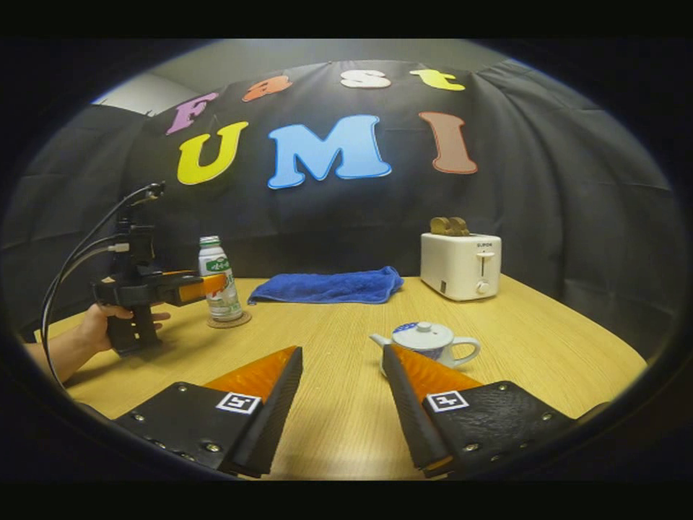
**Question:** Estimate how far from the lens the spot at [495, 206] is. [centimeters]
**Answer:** 60.1 centimeters.

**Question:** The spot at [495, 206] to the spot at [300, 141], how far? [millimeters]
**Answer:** 649 millimeters.

